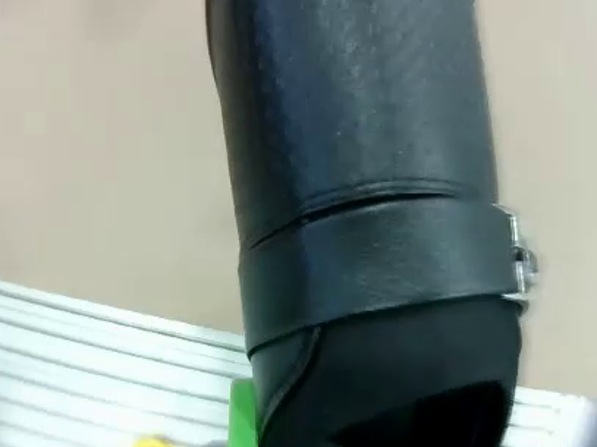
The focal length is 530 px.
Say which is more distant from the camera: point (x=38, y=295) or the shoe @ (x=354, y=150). Point (x=38, y=295) is the more distant one.
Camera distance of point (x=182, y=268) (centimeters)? It's roughly 41 cm from the lens.
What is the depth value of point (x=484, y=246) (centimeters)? I'd estimate 10 cm.
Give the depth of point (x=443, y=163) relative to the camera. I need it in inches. Depth: 4 in.
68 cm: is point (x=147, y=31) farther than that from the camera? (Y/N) N.
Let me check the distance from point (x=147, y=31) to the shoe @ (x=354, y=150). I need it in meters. Looks like 0.36 m.
